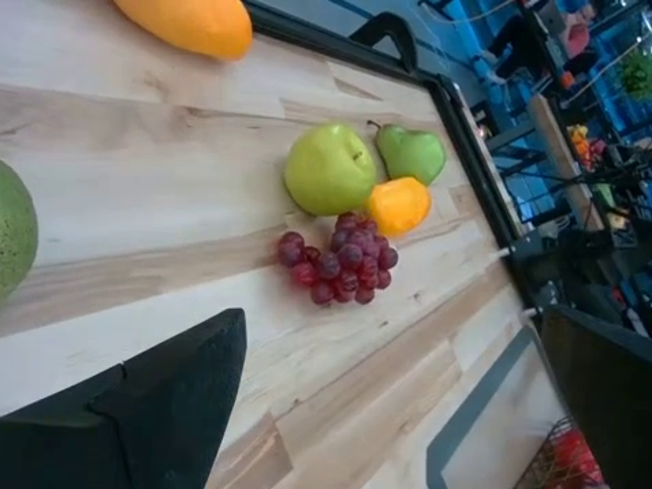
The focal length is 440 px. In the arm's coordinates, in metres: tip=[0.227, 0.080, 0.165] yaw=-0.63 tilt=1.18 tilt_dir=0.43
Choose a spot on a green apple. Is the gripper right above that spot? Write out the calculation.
Green apple: at (330, 175)
Going straight down, the gripper lands at: (84, 430)
Error right in the picture: about 0.101 m
Error up in the picture: about 0.204 m
Picture right, in the arm's axes = (cos(yaw), sin(yaw)) = (cos(-0.63), sin(-0.63)) = (0.808, -0.589)
Picture up, in the arm's axes = (-sin(yaw), cos(yaw)) = (0.589, 0.808)
Move = error right * picture right + error up * picture up = 0.101 * (0.808, -0.589) + 0.204 * (0.589, 0.808) = (0.202, 0.105) m
New position = tip + move = (0.227, 0.080) + (0.202, 0.105) = (0.429, 0.185) m
Distance to move = sqrt(0.202^2 + 0.105^2) = 0.228 m
Lined up (within 0.02 m)? 0.228 >= 0.02, so no
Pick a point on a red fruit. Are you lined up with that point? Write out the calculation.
Red fruit: at (305, 277)
Going straight down, the gripper lands at: (84, 430)
Error right in the picture: about 0.108 m
Error up in the picture: about 0.122 m
Picture right, in the arm's axes = (cos(yaw), sin(yaw)) = (cos(-0.63), sin(-0.63)) = (0.808, -0.589)
Picture up, in the arm's axes = (-sin(yaw), cos(yaw)) = (0.589, 0.808)
Move = error right * picture right + error up * picture up = 0.108 * (0.808, -0.589) + 0.122 * (0.589, 0.808) = (0.159, 0.035) m
New position = tip + move = (0.227, 0.080) + (0.159, 0.035) = (0.386, 0.115) m
Distance to move = sqrt(0.159^2 + 0.035^2) = 0.163 m
Lined up (within 0.02 m)? 0.163 >= 0.02, so no
